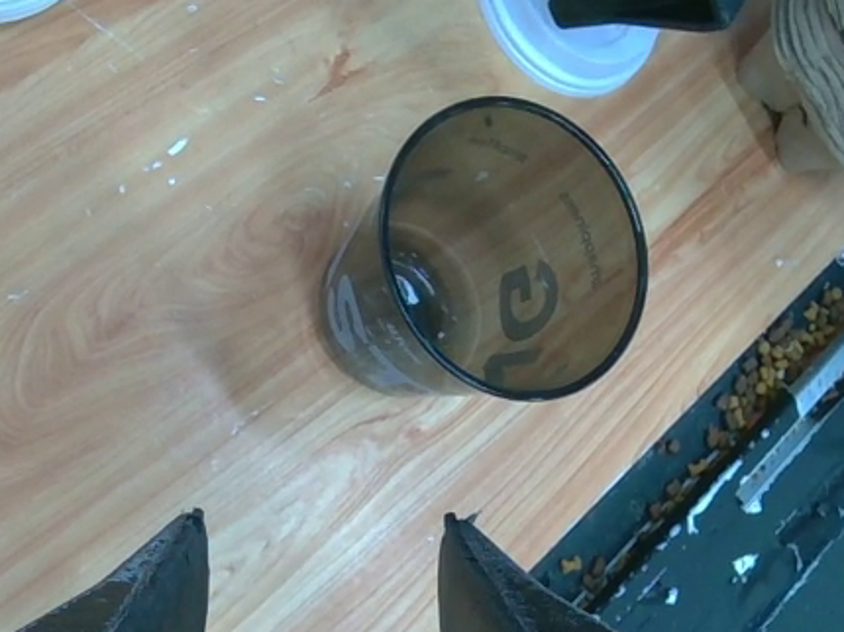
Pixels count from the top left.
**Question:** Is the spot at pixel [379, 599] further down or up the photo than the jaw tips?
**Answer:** down

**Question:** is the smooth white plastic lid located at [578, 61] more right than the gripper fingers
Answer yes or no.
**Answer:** yes

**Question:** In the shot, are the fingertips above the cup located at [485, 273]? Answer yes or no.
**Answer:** no

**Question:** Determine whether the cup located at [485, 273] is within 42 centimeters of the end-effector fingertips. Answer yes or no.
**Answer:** yes

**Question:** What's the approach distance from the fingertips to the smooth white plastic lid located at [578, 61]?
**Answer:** approximately 0.269 meters

